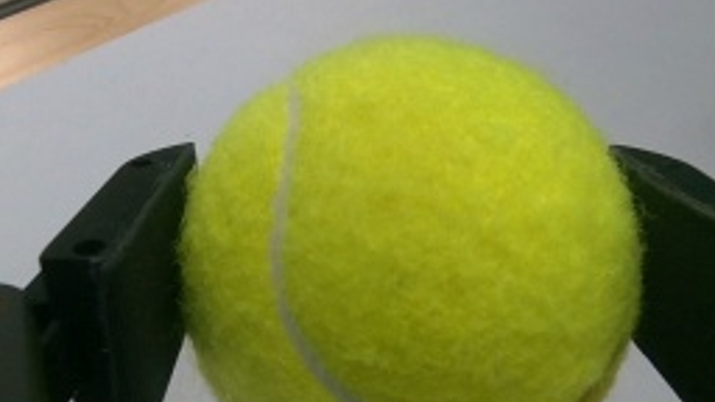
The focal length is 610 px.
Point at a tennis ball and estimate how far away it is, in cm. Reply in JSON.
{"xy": [411, 241], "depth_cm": 6.1}
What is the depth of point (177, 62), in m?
0.328
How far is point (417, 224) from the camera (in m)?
0.061
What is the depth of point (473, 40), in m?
0.359
